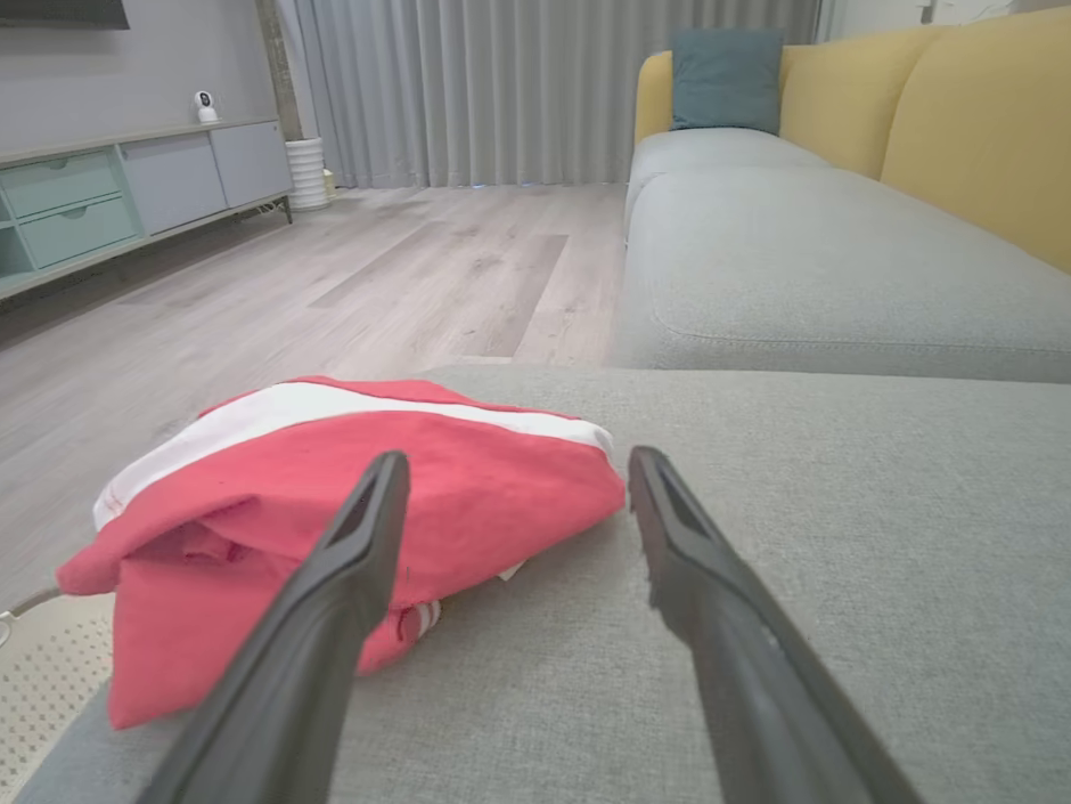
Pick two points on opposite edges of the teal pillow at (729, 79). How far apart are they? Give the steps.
Real size ~ 43.1 cm
Endpoints: (673, 77), (778, 82)
Size in the image = sqrt((778 - 673)**2 + (82 - 77)**2) = 105 px
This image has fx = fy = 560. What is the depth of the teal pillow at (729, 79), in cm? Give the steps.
Depth = focal length * real size / size in the image = 560 * 43.1 / 105 = 229.9 cm
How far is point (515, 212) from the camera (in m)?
2.780
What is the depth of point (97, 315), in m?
1.773
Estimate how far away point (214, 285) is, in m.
1.975
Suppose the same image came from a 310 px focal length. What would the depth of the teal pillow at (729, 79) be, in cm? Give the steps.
Depth = focal length * real size / size in the image = 310 * 43.1 / 105 = 127.2 cm
